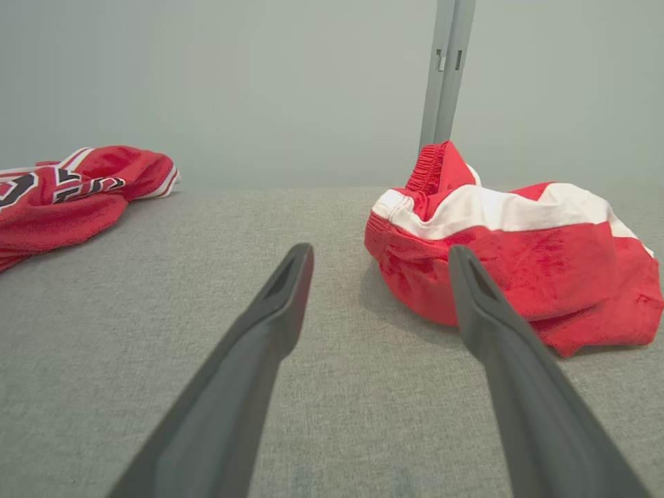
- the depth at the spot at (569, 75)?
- Close to 634 mm.
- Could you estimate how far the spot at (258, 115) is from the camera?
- Roughly 647 mm from the viewpoint.
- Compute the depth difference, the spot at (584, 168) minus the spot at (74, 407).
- The spot at (584, 168) is farther by 561 mm.
